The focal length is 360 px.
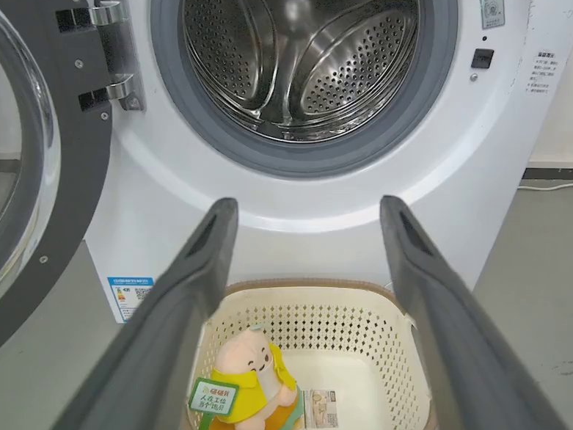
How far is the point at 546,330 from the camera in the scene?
64.3cm

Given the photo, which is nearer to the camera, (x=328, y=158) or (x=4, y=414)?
(x=328, y=158)

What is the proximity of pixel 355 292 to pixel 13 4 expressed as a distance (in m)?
0.503

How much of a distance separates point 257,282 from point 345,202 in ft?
0.581

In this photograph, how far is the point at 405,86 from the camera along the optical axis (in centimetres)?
42.6

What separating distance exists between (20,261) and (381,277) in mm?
452

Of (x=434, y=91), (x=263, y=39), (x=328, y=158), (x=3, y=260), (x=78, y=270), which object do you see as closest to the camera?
(x=3, y=260)

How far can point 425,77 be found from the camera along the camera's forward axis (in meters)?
0.398

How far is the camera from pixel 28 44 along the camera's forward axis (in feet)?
0.938

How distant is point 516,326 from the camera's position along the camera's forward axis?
2.140 feet

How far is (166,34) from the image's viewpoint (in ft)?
1.237

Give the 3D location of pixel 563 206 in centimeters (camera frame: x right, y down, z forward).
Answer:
(79.5, -2.0, 95.0)

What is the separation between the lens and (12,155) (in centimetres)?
30.7

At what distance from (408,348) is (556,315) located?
0.416m

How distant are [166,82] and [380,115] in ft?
0.867

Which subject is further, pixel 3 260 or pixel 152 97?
pixel 152 97

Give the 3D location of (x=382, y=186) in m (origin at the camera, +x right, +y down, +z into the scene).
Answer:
(0.132, -0.038, 0.483)

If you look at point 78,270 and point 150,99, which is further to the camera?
point 78,270

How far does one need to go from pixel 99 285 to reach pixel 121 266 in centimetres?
24.1

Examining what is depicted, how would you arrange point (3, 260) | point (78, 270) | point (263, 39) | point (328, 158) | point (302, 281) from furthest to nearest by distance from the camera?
point (78, 270) > point (263, 39) > point (302, 281) > point (328, 158) > point (3, 260)

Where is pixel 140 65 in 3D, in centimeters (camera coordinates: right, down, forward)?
(-16.4, -16.7, 40.0)

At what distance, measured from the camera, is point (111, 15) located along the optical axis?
1.165 feet

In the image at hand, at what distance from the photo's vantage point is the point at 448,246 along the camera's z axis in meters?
0.524
